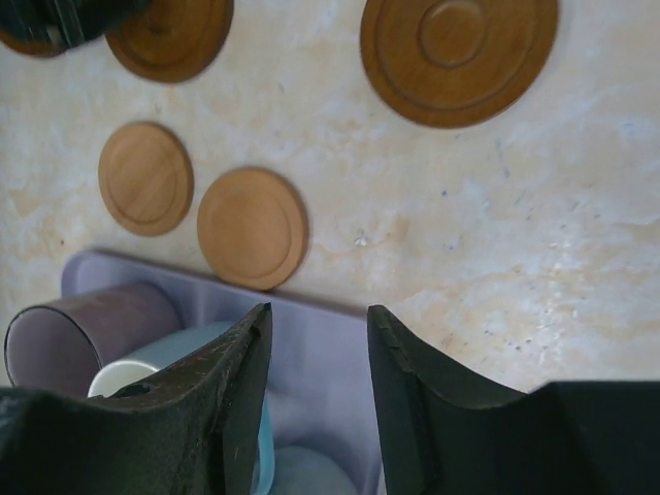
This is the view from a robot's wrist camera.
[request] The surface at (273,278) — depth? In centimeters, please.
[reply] 29.5 cm
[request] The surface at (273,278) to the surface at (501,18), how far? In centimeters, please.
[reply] 21.5 cm
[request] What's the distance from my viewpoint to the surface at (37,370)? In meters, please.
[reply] 0.289 m
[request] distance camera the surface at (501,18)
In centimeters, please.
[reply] 22.2 cm
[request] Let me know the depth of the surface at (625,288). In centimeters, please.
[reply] 23.1 cm
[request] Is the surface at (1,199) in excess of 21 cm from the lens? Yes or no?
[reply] yes
